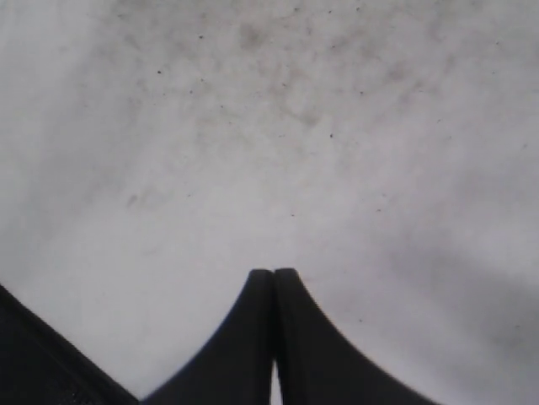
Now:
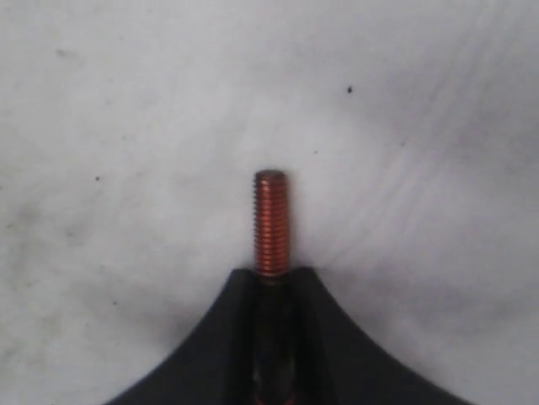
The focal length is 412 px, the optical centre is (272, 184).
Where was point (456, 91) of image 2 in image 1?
out of view
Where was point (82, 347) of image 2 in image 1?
[468, 74]
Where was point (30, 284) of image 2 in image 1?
[441, 36]
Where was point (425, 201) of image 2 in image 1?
out of view
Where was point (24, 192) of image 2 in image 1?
out of view
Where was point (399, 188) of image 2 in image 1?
out of view
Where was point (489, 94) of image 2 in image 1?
out of view
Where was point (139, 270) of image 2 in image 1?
[514, 19]
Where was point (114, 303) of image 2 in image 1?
[495, 42]
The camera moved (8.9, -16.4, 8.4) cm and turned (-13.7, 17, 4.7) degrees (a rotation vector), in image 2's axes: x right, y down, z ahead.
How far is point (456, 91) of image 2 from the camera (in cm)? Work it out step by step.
Match in image 1: out of view, so can't triangulate
Depth ≈ 10.5 cm
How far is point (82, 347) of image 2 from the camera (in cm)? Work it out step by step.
Match in image 1: (468, 74)
Lens distortion: small
Without the rotation = (468, 74) rotated by (13.7, -17, -4.7) degrees = (331, -37)
Disparity in y = -37 - 347 = -384 px
Pixels from centre = -37 - 184 = -221 px
Depth = (focal length * move down - pixels from centre * move ahead) / disparity = (412 * (-16.4) - (-221) * 8.4) / (-384) = (-6756.8 - (-1856.4)) / (-384) = -4900.4 / (-384) = 12.8 cm
